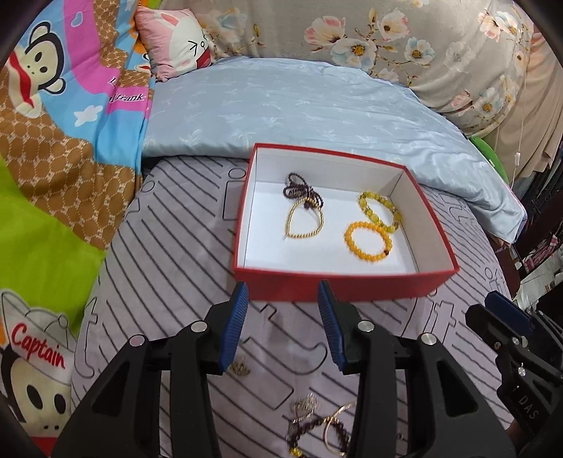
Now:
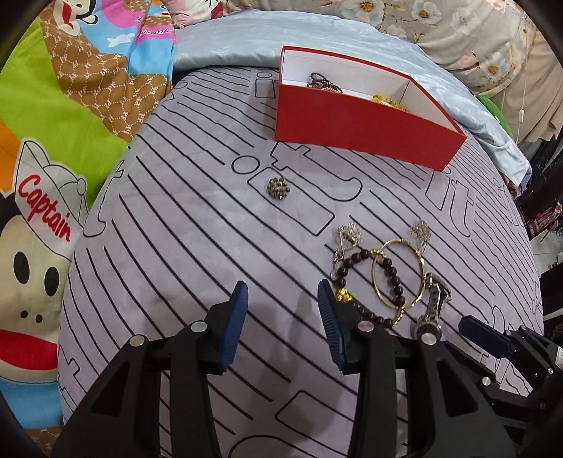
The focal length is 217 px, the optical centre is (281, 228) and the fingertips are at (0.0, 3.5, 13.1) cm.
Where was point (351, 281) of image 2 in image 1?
[303, 440]
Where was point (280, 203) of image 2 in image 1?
[243, 379]
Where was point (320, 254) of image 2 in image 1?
[278, 423]
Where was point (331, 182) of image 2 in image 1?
[294, 354]
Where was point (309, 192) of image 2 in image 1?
[271, 367]
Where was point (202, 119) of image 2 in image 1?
[164, 258]
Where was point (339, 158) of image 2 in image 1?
[306, 319]
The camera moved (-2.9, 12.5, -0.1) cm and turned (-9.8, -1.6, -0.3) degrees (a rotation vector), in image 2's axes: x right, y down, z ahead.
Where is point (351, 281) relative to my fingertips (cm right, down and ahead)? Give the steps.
Match in image 1: (303, 440)
Lens distortion: too large to triangulate
Depth by eye ~ 15.1 cm
Right of the camera ~ 5.1 cm
Down from the camera ~ 3.9 cm
Offset = (right, down, depth) - fingertips = (5.1, 3.9, 15.1) - (0.0, 3.5, 13.1) = (5.1, 0.4, 2.0) cm
Between the fingers? no
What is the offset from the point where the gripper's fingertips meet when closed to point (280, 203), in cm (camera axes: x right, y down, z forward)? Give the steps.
Match in image 1: (243, 379)
Lens distortion: too large to triangulate
Depth by eye ~ 17.6 cm
Right of the camera = (x - centre x) * depth / focal length = (280 - 281) * 17.6 / 217 = -0.1 cm
Down from the camera = (y - centre y) * depth / focal length = (203 - 228) * 17.6 / 217 = -2.0 cm
Offset = (right, down, depth) - fingertips = (-0.1, -2.0, 17.6) - (0.0, 3.5, 13.1) = (-0.1, -5.5, 4.5) cm
Between the fingers? no
